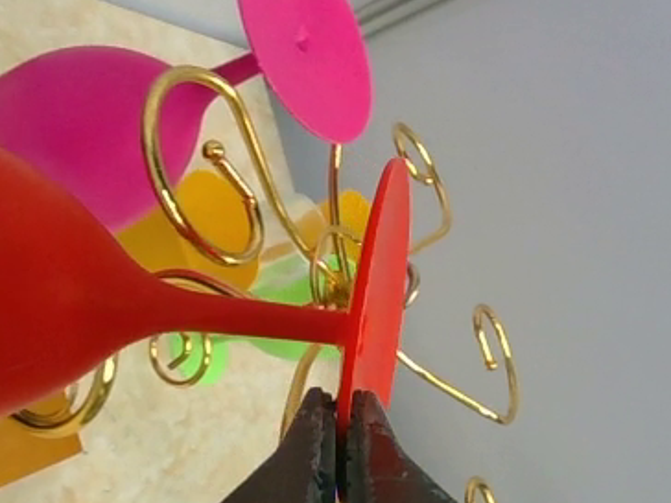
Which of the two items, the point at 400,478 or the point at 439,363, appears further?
the point at 439,363

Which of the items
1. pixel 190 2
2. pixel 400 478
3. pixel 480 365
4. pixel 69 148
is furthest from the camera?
pixel 480 365

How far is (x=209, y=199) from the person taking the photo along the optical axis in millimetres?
500

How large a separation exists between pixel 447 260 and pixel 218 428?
357mm

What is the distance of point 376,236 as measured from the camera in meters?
0.143

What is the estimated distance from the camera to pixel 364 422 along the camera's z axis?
0.119 m

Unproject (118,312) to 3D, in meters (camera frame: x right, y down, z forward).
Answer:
(-0.042, 0.012, 0.139)

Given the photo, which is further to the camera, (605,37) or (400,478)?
(605,37)

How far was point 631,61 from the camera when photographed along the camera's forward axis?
0.764 meters

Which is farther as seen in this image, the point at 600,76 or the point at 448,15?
the point at 448,15

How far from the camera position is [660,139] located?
2.460ft

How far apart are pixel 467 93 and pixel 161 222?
0.505 m

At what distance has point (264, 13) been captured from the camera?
9.10 inches

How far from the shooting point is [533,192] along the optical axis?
2.679 ft

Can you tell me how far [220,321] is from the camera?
0.458ft

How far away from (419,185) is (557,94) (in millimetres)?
186

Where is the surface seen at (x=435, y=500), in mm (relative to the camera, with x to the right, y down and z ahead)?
(13, 31, 87)

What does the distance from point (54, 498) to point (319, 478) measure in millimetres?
465

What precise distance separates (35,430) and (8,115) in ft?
0.542

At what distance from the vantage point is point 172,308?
0.140 m

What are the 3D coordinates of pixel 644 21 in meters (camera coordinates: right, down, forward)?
(0.318, -0.236, 0.756)

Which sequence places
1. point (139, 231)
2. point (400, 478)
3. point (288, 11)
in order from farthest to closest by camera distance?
point (139, 231)
point (288, 11)
point (400, 478)

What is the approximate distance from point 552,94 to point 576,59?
0.140ft
